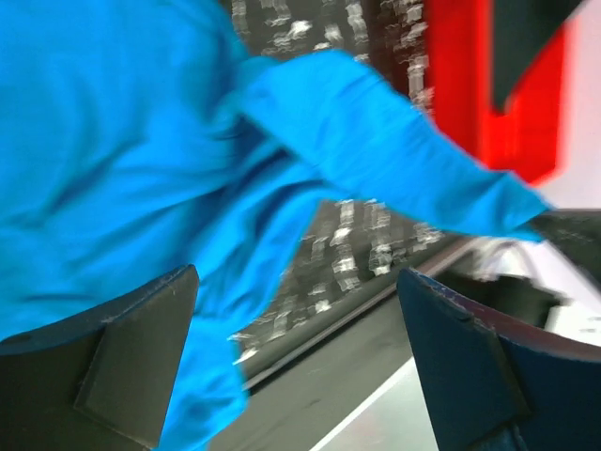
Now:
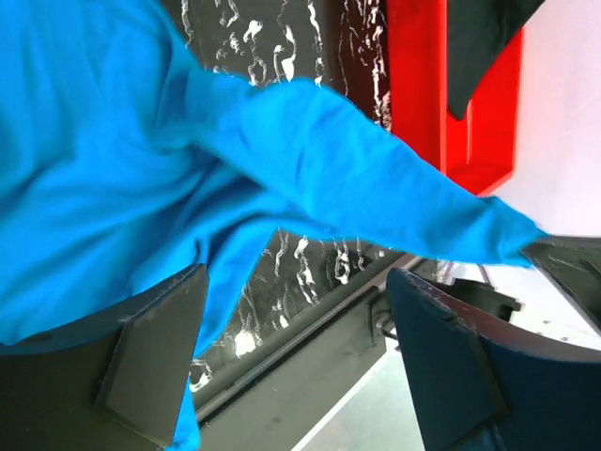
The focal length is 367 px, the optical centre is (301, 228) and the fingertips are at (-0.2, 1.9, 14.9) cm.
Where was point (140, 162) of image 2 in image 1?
[198, 145]
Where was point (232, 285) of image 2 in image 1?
[275, 263]
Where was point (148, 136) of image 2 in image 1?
[205, 122]
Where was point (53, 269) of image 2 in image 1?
[122, 240]
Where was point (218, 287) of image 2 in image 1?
[262, 264]
